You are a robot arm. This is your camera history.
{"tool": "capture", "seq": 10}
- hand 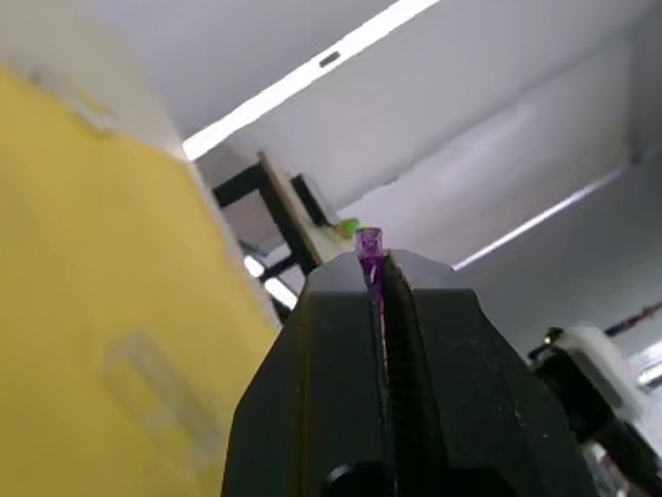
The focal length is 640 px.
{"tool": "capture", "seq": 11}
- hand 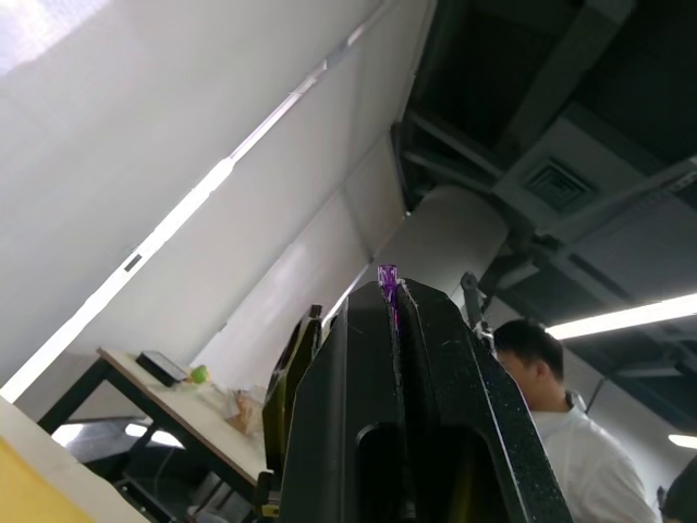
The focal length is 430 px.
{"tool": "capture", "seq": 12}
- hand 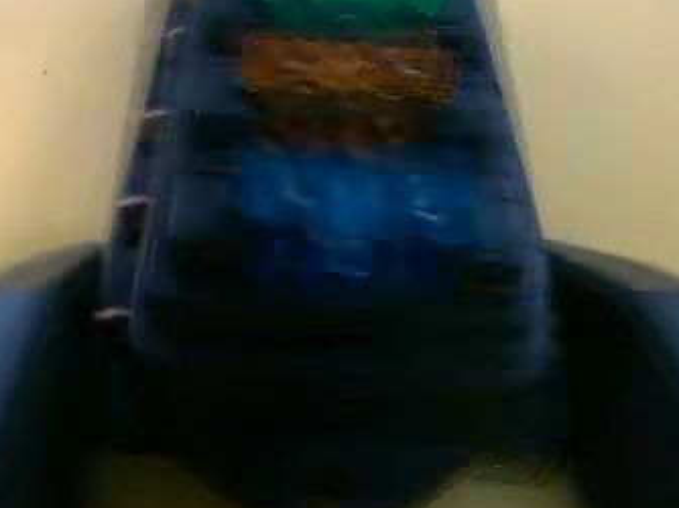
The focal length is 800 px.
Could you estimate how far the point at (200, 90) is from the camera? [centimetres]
8.7

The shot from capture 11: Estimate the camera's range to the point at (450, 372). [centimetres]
6.6

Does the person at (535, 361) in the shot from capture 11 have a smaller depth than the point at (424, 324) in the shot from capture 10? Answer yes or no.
No.

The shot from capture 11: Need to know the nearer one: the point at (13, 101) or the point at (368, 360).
point at (368, 360)

